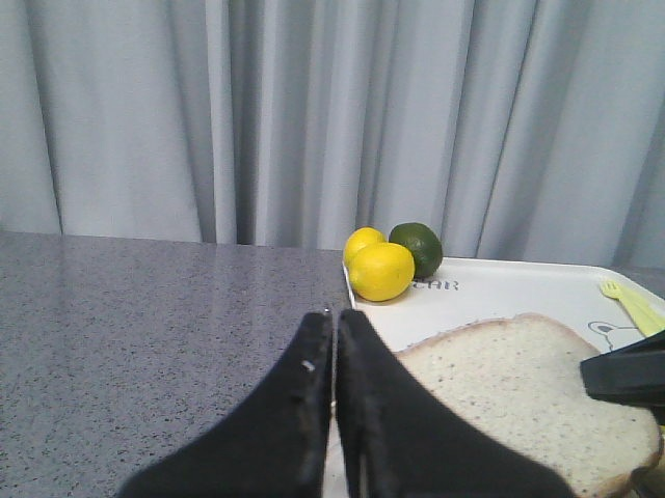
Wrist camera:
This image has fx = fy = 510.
Between the surface at (141,237) and the surface at (605,378), the one closer to the camera is the surface at (605,378).
The surface at (504,269) has a depth from the camera of 70.0 cm.
Going straight from the surface at (141,237) to the surface at (504,269) covers 51.0 cm.
The distance between the lens and the surface at (326,83) is 70.4 cm.
The range from the camera to the surface at (485,122) is 70.6 cm.
Comparing how far the surface at (222,353) and the surface at (640,404) are from the camera, the nearer is the surface at (640,404).
